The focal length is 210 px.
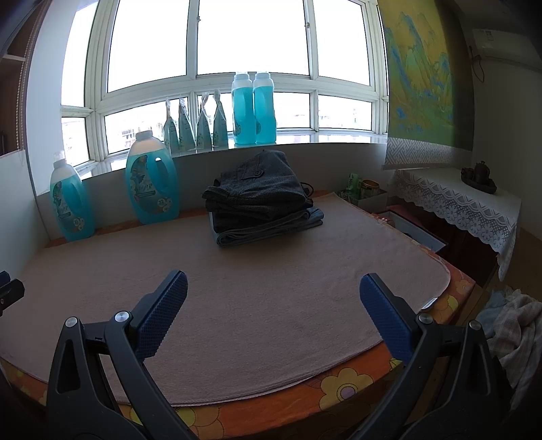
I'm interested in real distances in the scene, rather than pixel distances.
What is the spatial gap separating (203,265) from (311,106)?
146.7cm

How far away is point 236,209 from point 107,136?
1.328 metres

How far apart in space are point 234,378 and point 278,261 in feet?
0.802

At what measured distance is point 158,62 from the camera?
953 mm

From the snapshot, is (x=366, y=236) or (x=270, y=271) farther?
(x=366, y=236)

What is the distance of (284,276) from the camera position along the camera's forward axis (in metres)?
0.357

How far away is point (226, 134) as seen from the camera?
0.748 m

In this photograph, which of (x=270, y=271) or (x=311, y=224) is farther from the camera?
(x=311, y=224)

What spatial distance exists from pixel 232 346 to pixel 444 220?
3.156ft

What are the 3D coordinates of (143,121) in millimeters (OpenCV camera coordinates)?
(-861, -624, 1107)

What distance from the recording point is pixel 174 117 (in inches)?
26.21

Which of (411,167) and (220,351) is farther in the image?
(411,167)

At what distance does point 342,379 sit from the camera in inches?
6.90

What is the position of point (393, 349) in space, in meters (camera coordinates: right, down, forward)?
(0.050, 0.056, 0.062)

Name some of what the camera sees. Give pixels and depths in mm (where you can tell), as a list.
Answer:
- pink towel (271, 288): 330 mm
- wide window (210, 41)
- table (451, 291)

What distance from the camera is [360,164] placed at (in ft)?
2.730

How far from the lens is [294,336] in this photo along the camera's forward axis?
241 mm

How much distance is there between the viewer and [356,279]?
336 millimetres
